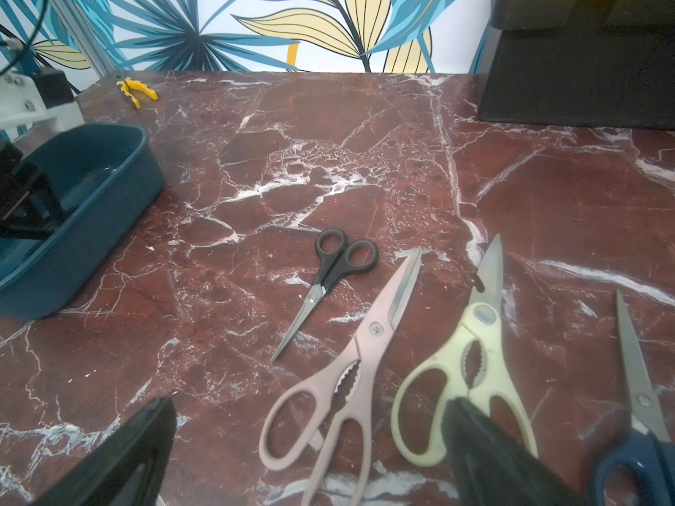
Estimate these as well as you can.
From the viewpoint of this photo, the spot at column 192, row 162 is 39 centimeters away.
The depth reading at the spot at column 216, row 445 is 20 centimeters.
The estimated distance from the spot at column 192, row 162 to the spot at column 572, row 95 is 47 centimeters.
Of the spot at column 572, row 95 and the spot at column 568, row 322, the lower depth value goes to the spot at column 568, row 322.
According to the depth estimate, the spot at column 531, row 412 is 21 centimeters from the camera.
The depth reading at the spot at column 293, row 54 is 54 centimeters.
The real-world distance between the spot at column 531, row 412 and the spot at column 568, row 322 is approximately 8 centimeters.
